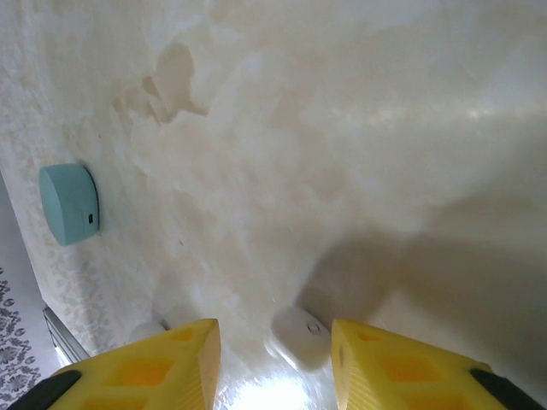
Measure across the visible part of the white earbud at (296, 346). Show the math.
Real size ≈ 1.6 cm
Endpoints: (287, 362), (314, 317)
Size in the image = sqrt((314 - 287)^2 + (362 - 317)^2) = 52 px
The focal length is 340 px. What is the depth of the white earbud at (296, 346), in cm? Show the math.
Depth = focal length * real size / size in the image = 340 * 1.6 / 52 = 10.5 cm
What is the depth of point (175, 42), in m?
0.12
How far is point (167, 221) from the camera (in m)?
0.17
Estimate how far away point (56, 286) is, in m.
0.44
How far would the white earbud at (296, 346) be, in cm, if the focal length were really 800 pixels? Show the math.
Depth = focal length * real size / size in the image = 800 * 1.6 / 52 = 24.6 cm
